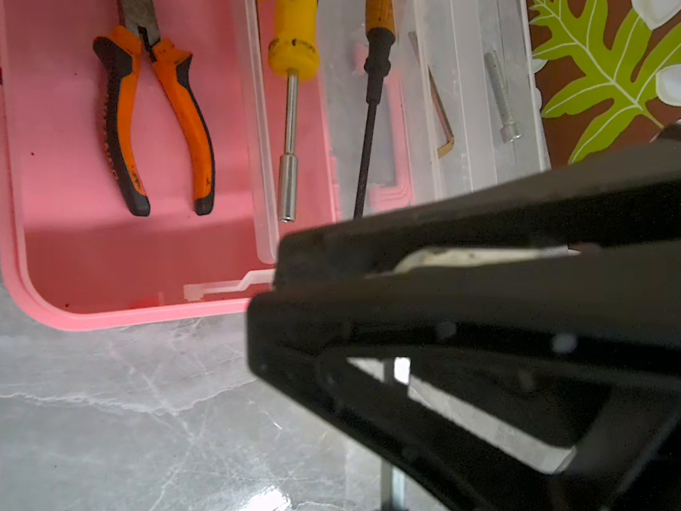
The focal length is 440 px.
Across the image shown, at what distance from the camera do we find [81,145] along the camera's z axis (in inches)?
10.47

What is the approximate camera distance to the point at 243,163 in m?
0.320

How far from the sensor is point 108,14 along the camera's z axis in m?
0.286

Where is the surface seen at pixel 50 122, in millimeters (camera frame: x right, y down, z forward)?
(-151, -64, 260)

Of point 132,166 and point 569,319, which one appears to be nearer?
point 569,319

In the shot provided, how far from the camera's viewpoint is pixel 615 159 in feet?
0.259

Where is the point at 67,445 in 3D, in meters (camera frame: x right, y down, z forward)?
(-0.140, 0.093, 0.243)

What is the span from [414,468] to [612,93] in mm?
641

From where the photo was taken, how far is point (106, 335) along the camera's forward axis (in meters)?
0.261

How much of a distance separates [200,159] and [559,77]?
1.776ft

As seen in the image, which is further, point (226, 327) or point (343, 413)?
point (226, 327)

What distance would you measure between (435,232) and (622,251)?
3.1 cm

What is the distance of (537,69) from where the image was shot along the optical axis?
63.9 centimetres

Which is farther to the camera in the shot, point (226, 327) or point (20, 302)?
point (226, 327)

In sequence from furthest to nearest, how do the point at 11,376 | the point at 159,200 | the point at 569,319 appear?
the point at 159,200, the point at 11,376, the point at 569,319

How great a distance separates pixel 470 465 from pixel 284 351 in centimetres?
3.7

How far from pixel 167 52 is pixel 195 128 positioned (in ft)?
0.134

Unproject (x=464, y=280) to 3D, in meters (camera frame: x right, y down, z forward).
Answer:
(0.018, 0.003, 0.061)

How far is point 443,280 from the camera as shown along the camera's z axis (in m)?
0.062

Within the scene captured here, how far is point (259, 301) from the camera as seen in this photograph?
7.2cm

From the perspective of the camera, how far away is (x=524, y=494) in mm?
73

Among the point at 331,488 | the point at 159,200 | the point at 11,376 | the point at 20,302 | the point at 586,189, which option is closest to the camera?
the point at 586,189

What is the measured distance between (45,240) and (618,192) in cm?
26.6
